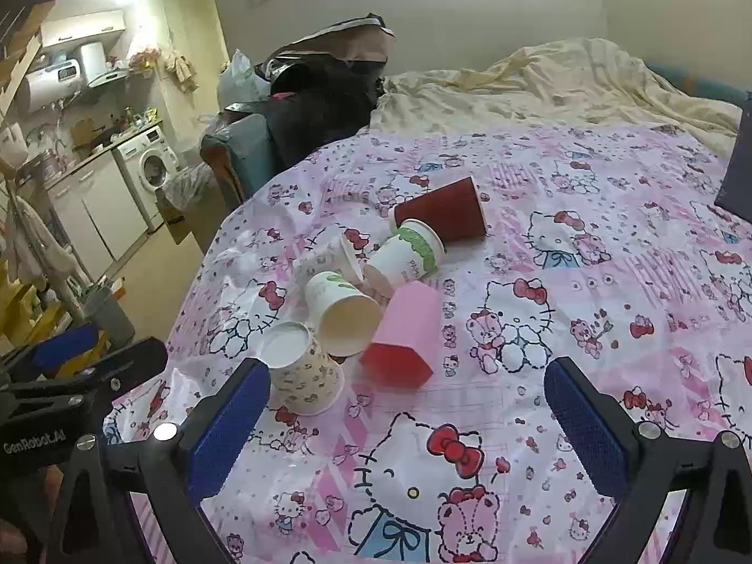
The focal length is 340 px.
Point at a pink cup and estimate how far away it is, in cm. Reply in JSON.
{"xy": [403, 351], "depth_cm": 27.3}
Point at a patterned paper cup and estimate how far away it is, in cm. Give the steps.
Position in the image: (412, 253)
Edge pixels: (376, 291), (433, 230)
Span in pixels = √((433 − 376)² + (291 − 230)²) = 83 px
True span ≈ 9.9 cm
Depth = focal length × true span ÷ span in pixels = 340 × 9.9 ÷ 83 = 40.6 cm
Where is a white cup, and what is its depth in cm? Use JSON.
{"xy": [337, 255], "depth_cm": 38.4}
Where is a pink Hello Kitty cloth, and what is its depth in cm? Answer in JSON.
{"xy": [608, 260], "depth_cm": 37.6}
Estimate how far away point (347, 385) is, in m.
0.31
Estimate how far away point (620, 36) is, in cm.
111.6
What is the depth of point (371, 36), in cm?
102.7
